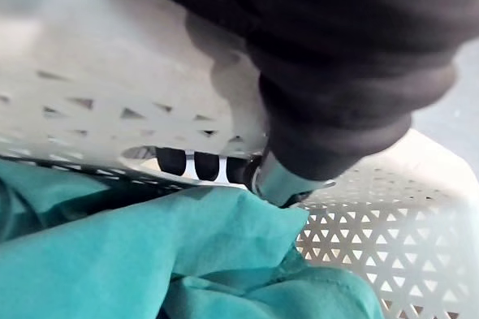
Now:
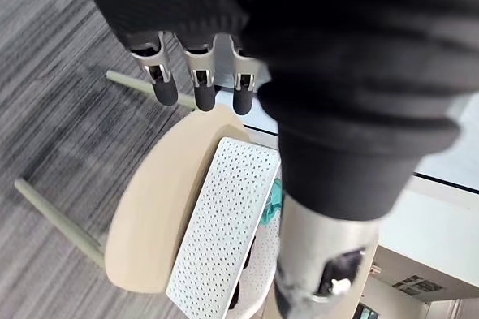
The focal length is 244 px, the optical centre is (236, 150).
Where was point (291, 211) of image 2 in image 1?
moved
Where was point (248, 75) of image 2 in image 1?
moved
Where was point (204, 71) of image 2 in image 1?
moved
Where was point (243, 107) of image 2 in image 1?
moved
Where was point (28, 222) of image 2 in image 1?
out of view
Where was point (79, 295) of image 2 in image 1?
out of view
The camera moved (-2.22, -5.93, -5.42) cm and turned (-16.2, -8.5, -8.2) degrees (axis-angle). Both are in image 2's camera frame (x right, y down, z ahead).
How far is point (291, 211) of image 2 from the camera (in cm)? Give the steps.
In image 1: it moved, so can't triangulate
Depth by eye ≈ 11.5 cm
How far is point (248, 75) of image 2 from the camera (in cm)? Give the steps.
In image 1: it moved, so can't triangulate
Depth by eye ≈ 16.7 cm
